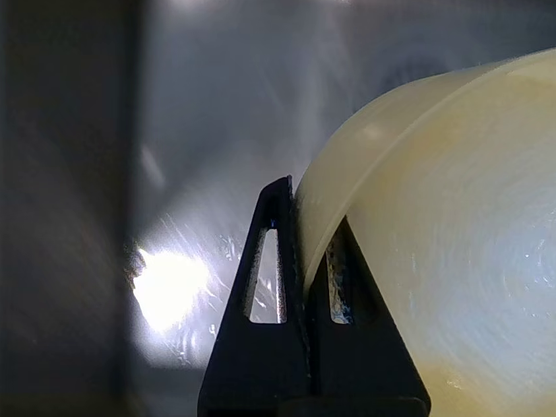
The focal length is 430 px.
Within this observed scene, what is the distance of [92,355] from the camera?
10.53 inches

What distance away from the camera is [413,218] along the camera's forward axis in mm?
148

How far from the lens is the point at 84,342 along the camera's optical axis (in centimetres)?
26.1

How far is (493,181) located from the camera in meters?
0.15

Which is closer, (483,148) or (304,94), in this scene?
(483,148)

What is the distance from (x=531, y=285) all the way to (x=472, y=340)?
0.03 m

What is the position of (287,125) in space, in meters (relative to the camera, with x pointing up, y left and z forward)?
(0.072, -0.007, 0.372)

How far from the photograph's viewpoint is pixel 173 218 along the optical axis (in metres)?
0.36

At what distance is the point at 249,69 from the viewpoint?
0.35 meters

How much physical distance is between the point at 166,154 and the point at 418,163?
249 millimetres

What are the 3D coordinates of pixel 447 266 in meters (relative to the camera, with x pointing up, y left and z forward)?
(-0.020, -0.059, 0.154)

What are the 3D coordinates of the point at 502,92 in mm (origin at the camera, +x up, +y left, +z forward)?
(34, -65, 130)

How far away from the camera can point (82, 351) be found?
26.3cm

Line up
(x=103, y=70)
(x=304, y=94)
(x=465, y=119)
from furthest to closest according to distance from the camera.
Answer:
(x=304, y=94) → (x=103, y=70) → (x=465, y=119)

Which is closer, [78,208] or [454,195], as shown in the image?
[454,195]

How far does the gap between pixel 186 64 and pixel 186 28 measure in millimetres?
27

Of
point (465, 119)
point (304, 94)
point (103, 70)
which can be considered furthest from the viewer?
point (304, 94)

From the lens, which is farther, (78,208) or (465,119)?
(78,208)

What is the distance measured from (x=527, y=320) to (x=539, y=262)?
0.02m

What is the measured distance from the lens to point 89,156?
246 mm

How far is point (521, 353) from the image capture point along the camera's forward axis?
0.519ft

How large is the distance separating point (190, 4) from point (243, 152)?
0.403 ft
